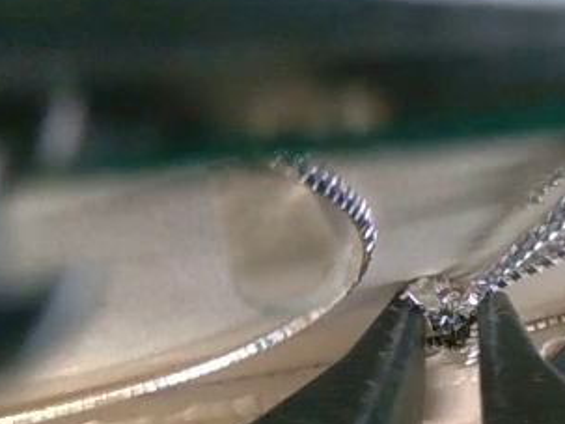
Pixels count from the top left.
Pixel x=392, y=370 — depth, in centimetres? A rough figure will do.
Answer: 10
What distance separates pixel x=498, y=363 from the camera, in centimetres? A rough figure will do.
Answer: 10
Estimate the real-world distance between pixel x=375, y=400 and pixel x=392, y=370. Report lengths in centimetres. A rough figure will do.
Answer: 1
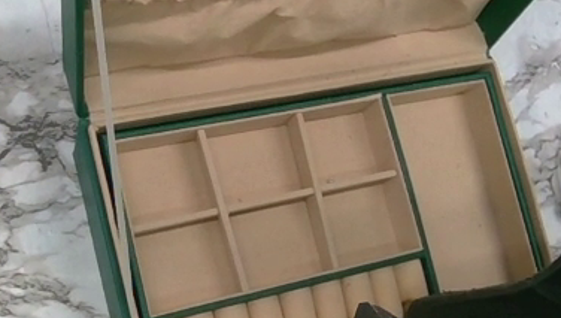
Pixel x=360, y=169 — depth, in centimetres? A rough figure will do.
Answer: 35
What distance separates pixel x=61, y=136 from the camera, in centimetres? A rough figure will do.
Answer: 34
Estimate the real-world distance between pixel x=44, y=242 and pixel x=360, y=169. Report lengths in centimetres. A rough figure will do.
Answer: 17
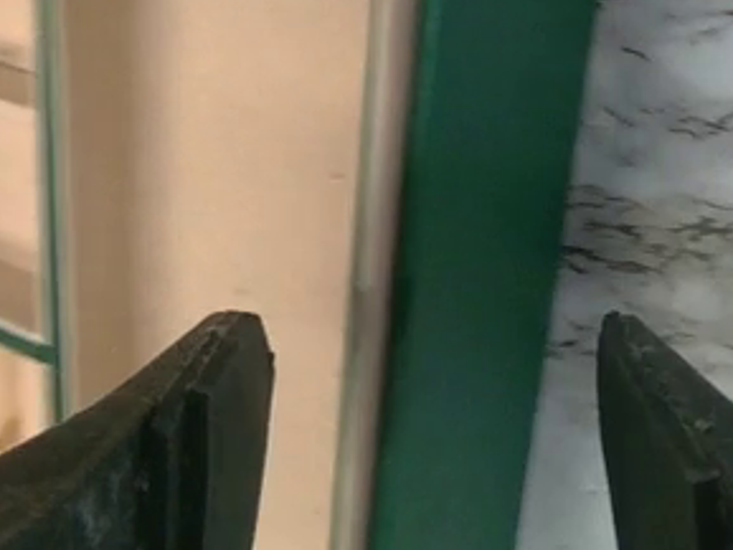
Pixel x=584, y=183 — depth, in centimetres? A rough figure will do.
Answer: 20
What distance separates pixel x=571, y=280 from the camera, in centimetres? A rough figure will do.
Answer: 21
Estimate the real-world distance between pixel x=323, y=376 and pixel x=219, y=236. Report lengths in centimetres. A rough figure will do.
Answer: 3
